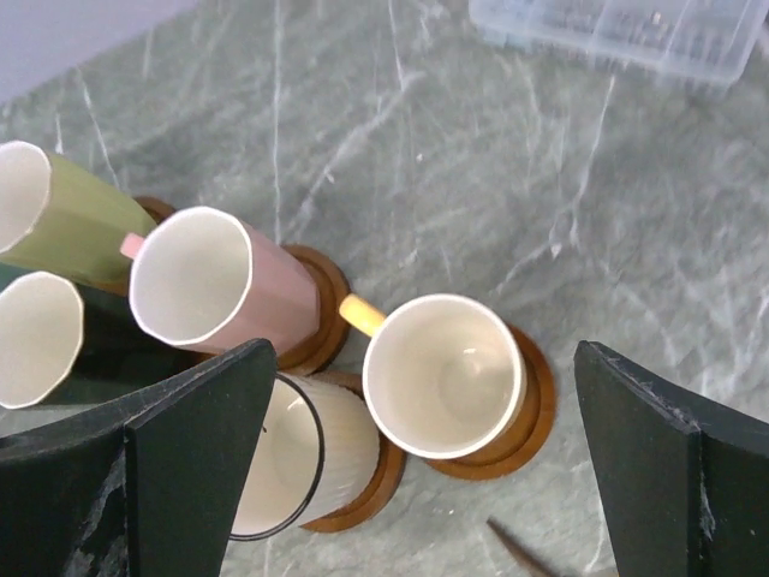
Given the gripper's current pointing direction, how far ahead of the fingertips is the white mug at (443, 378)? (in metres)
The axial distance from the jaws to the white mug at (443, 378) is 0.105 metres.
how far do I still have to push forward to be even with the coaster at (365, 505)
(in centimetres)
The forward offset of the coaster at (365, 505) from the gripper's fingertips along the gripper's axis is 3.1 centimetres.
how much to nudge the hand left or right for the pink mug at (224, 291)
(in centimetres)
I need to move sideways to line up with the pink mug at (224, 291), and the move is 14.9 centimetres to the left.
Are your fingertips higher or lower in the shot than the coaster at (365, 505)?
The fingertips are higher in the shot.
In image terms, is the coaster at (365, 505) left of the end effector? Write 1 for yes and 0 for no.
1
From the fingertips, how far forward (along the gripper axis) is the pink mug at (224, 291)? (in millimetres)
Moving straight along its axis, the tool tip reaches the level of the pink mug at (224, 291) after 150 millimetres.
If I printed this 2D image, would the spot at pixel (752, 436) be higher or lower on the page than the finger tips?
In the 2D image, the spot at pixel (752, 436) appears lower than the finger tips.
